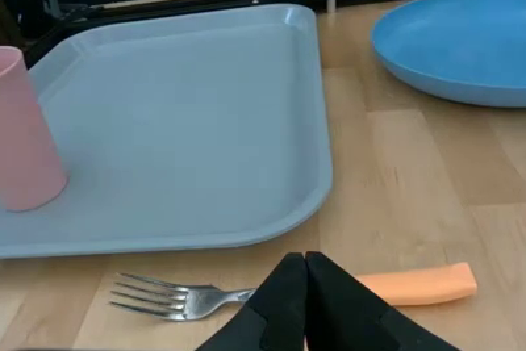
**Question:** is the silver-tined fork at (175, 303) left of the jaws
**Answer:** yep

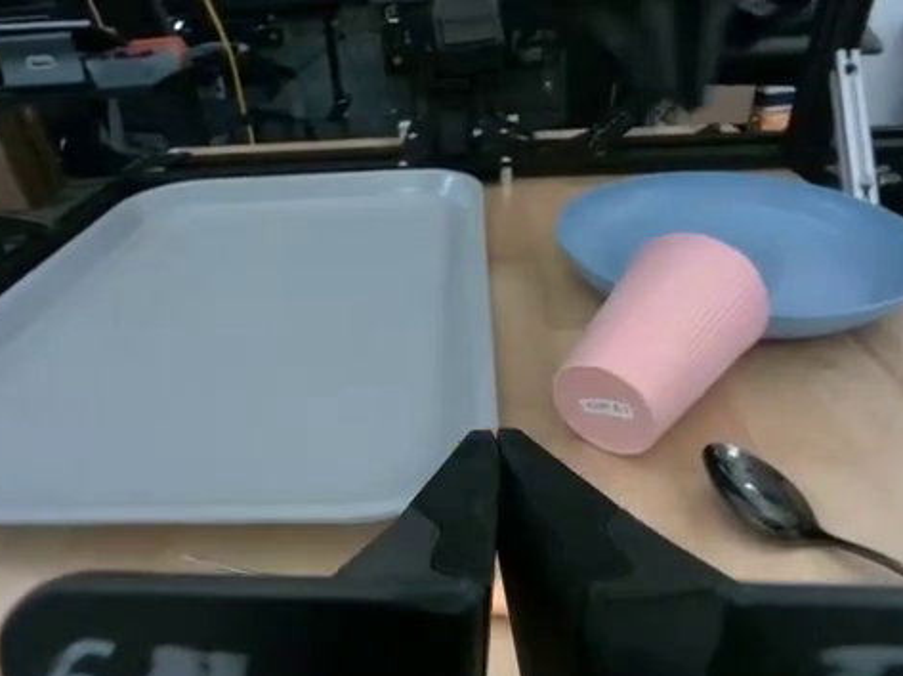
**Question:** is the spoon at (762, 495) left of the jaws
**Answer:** nope

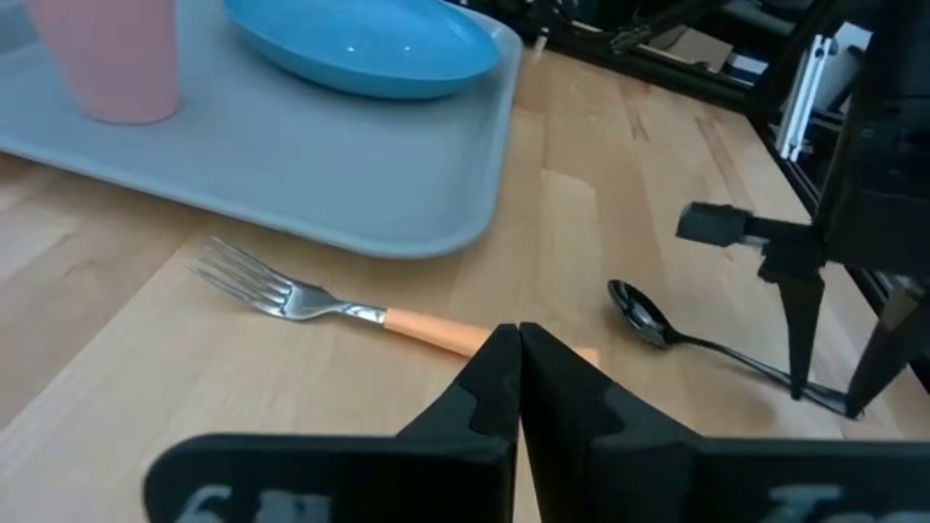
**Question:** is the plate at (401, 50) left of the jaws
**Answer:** yep

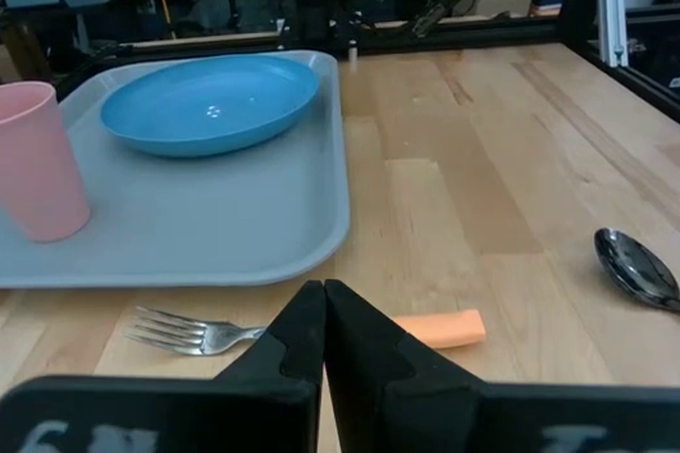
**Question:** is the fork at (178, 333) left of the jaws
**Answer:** yep

